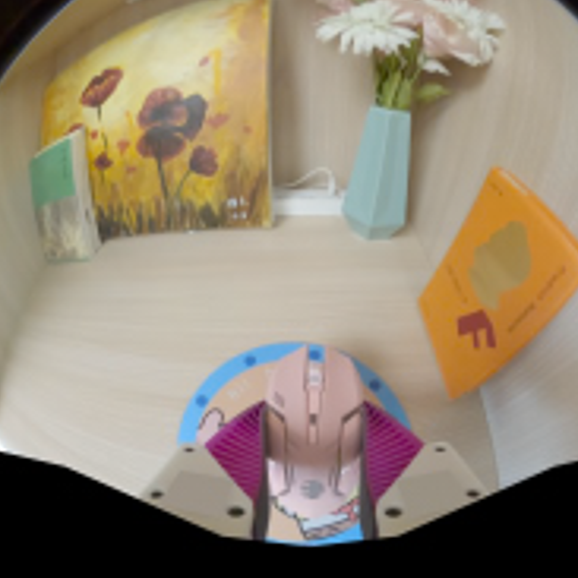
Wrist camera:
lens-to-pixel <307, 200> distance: 434 mm
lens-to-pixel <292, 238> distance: 409 mm
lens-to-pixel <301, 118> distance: 387 mm
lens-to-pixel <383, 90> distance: 247 mm
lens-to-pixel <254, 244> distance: 401 mm
